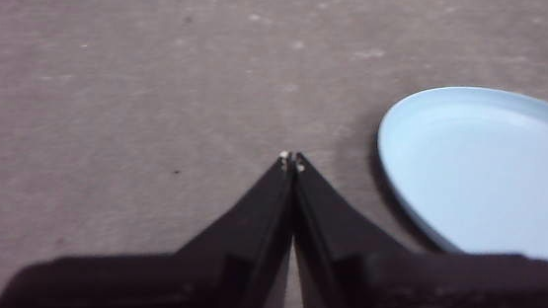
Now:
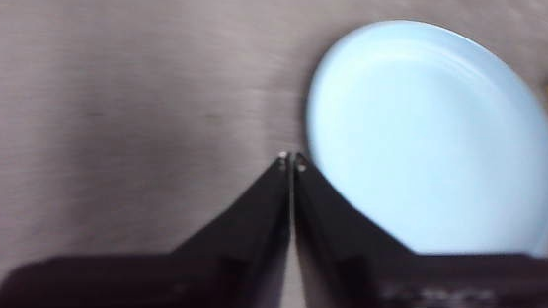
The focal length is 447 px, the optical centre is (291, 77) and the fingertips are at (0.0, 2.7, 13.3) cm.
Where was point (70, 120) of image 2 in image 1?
[155, 176]
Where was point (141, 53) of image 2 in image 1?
[217, 129]
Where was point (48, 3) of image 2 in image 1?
[139, 101]
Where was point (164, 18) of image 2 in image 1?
[235, 106]
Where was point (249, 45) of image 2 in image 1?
[312, 120]
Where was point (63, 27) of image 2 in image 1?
[151, 114]
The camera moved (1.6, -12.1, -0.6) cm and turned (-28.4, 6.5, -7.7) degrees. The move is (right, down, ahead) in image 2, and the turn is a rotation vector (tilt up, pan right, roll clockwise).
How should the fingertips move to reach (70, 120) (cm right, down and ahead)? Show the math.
Match in image 1: (155, 176)
Lens distortion: small
Corrected for the turn = (155, 176) rotated by (28.4, -6.5, 7.7) degrees = (95, -75)
Shift in y = -75 - 120 = -195 px
Pixels from centre = -75 - 77 = -152 px
Depth = (focal length * move down - pixels from centre * move ahead) / shift = (447 * (-12.1) - (-152) * (-0.6)) / (-195) = (-5408.7 - 91.2) / (-195) = -5499.9 / (-195) = 28.2 cm
Right of the camera = (x - centre x) * depth / focal length = (70 - 291) * 28.2 / 447 = -13.9 cm
Down from the camera = (y - centre y) * depth / focal length = (120 - 77) * 28.2 / 447 = 2.7 cm
Offset = (right, down, depth) - fingertips = (-13.9, 2.7, 28.2) - (0.0, 2.7, 13.3) = (-13.9, 0.0, 14.9) cm
Between the fingers? no
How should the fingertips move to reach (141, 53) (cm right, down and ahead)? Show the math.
Match in image 1: (217, 129)
Lens distortion: small
Corrected for the turn = (217, 129) rotated by (28.4, -6.5, 7.7) degrees = (164, -119)
Shift in y = -119 - 53 = -172 px
Pixels from centre = -119 - 77 = -196 px
Depth = (focal length * move down - pixels from centre * move ahead) / shift = (447 * (-12.1) - (-196) * (-0.6)) / (-172) = (-5408.7 - 117.6) / (-172) = -5526.3 / (-172) = 32.1 cm
Right of the camera = (x - centre x) * depth / focal length = (141 - 291) * 32.1 / 447 = -10.8 cm
Down from the camera = (y - centre y) * depth / focal length = (53 - 77) * 32.1 / 447 = -1.7 cm
Offset = (right, down, depth) - fingertips = (-10.8, -1.7, 32.1) - (0.0, 2.7, 13.3) = (-10.8, -4.4, 18.8) cm
Between the fingers? no
